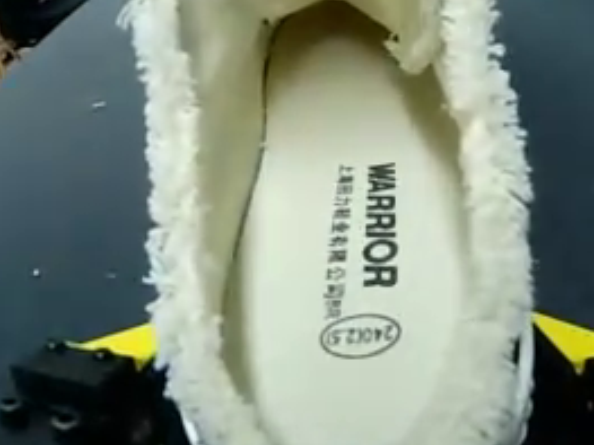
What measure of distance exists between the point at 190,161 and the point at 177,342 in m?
0.03

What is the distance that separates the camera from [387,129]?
0.456 ft

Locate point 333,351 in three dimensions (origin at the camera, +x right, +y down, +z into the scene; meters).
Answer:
(0.007, 0.026, 0.093)

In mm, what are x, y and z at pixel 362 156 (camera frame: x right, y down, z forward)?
(19, -19, 135)

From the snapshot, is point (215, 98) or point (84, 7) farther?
point (84, 7)

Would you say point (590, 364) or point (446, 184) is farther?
point (446, 184)

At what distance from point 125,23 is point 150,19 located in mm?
344

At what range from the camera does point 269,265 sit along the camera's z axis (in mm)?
112

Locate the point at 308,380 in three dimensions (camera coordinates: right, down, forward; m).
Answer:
(0.002, 0.031, 0.088)

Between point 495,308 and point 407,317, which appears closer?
point 495,308

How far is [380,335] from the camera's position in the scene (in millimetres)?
93

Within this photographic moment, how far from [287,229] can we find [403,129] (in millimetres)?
48

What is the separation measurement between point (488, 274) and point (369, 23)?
0.12 metres

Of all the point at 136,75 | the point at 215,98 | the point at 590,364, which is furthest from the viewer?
the point at 136,75

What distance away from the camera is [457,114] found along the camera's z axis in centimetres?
8.2

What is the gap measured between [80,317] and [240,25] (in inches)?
4.24

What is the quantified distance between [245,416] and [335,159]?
0.273 ft

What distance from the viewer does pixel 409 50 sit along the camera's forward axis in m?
0.14

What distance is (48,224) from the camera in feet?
0.61

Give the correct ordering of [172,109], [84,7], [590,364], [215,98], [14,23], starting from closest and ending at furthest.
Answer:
[590,364]
[172,109]
[215,98]
[84,7]
[14,23]

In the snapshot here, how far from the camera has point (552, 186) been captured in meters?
0.15

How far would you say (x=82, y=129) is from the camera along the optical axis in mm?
243

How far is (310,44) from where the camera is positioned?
6.47 inches
